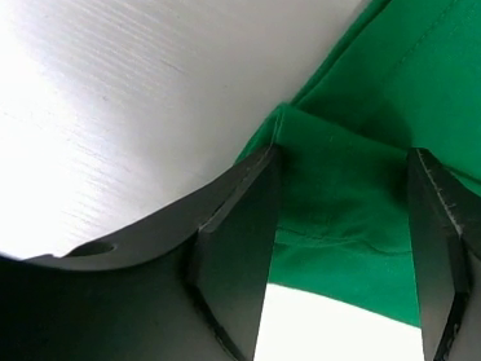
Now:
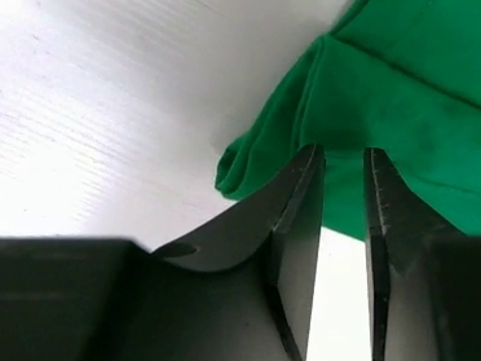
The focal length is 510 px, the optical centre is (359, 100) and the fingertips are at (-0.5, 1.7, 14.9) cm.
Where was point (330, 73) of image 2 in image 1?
[292, 134]
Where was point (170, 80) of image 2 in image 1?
[133, 139]
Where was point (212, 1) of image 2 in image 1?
[177, 62]
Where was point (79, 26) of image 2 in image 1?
[40, 85]
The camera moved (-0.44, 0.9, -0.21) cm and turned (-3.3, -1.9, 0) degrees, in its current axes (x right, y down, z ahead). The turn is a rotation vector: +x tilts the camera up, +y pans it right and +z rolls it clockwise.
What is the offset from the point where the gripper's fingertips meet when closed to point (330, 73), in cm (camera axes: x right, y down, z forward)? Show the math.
Same point in image 1: (292, 134)
Lens distortion: small
Corrected for the turn = (292, 134) rotated by (3.3, 1.9, 0) degrees = (309, 105)
Disparity in y = 105 - 73 = 32 px
Pixels from centre = 105 - 100 = 5 px
Depth = (focal length * move down - pixels from centre * move ahead) / disparity = (510 * 0.9 - 5 * (-0.21)) / 32 = (459 - (-1.05)) / 32 = 460.05 / 32 = 14.4 cm
Right of the camera = (x - centre x) * depth / focal length = (330 - 359) * 14.4 / 510 = -0.8 cm
Down from the camera = (y - centre y) * depth / focal length = (73 - 100) * 14.4 / 510 = -0.8 cm
From the fingertips = (right, down, depth) - fingertips = (-0.8, -0.8, 14.4) - (-0.5, 1.7, 14.9) = (-0.3, -2.5, -0.5) cm
Would closing now pinch that exact spot? no
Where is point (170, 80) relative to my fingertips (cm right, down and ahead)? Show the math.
Same point in image 1: (133, 139)
Lens distortion: small
Corrected for the turn = (133, 139) rotated by (3.3, 1.9, 0) degrees = (154, 109)
Disparity in y = 109 - 80 = 29 px
Pixels from centre = 109 - 100 = 9 px
Depth = (focal length * move down - pixels from centre * move ahead) / disparity = (510 * 0.9 - 9 * (-0.21)) / 29 = (459 - (-1.89)) / 29 = 460.89 / 29 = 15.9 cm
Right of the camera = (x - centre x) * depth / focal length = (170 - 359) * 15.9 / 510 = -5.9 cm
Down from the camera = (y - centre y) * depth / focal length = (80 - 100) * 15.9 / 510 = -0.6 cm
From the fingertips = (right, down, depth) - fingertips = (-5.9, -0.6, 15.9) - (-0.5, 1.7, 14.9) = (-5.4, -2.3, 1.0) cm
Would closing now pinch that exact spot? no
